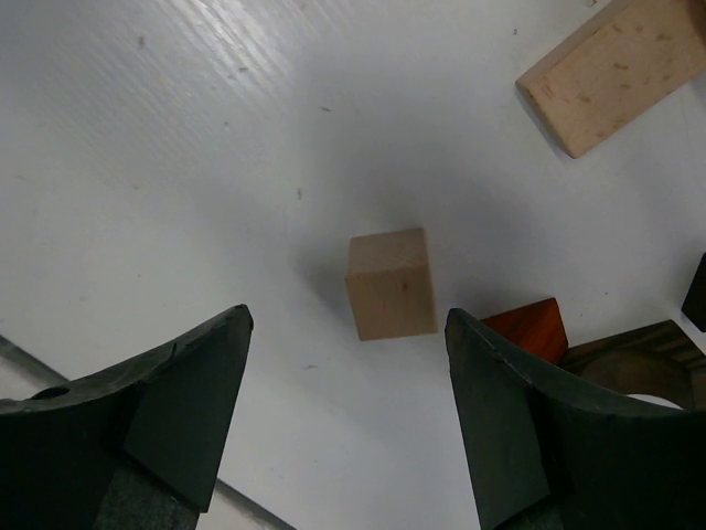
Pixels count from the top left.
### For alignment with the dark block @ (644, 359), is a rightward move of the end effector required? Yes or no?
Yes

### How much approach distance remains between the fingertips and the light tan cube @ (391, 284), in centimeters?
0.8 centimeters

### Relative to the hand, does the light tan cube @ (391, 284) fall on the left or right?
Right

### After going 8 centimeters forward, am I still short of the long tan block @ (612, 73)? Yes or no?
No

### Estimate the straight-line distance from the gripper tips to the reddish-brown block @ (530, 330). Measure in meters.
0.080 meters

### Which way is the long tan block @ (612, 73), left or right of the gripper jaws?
Right

